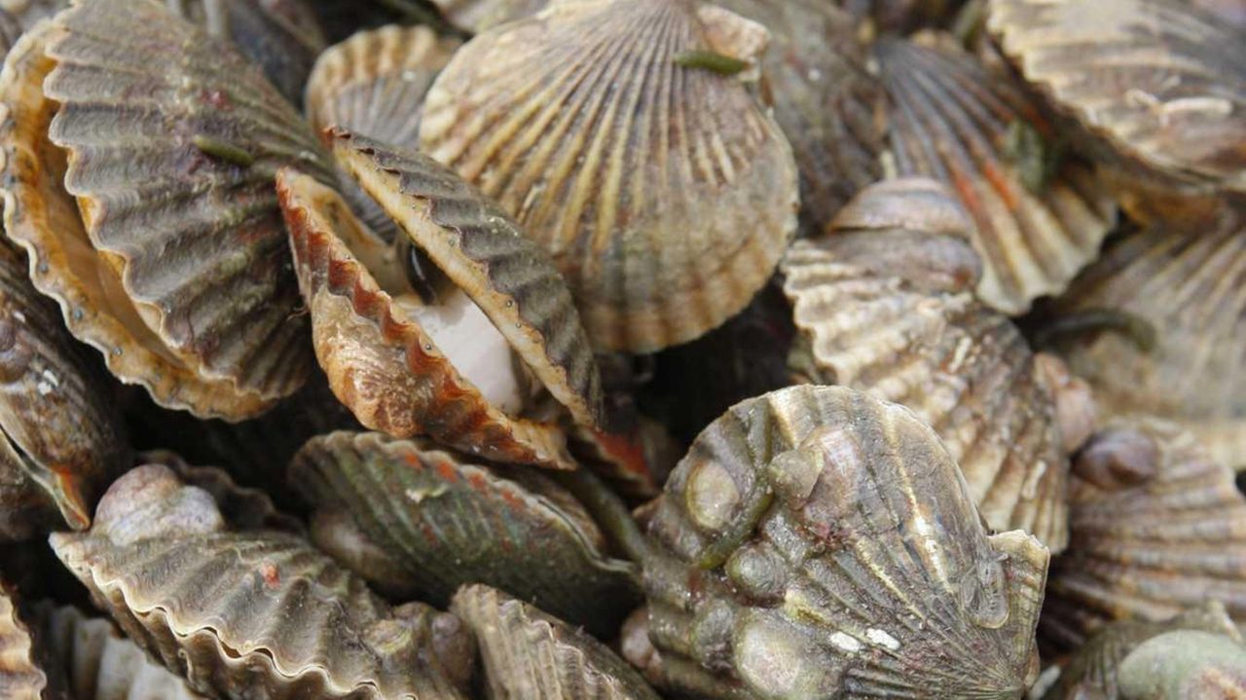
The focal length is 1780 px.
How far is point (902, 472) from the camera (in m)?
0.29
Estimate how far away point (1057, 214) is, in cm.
41.6
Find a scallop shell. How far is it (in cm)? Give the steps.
Location: (835, 562)
Edge pixels: (655, 513), (1037, 614)
Apparent span = √((1037 − 655)² + (614 − 513)²) = 395 px
Actual span ≈ 6.5 cm
Depth = focal length × actual span / apparent span = 1780 × 6.5 / 395 = 29.3 cm
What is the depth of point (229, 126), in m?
0.34
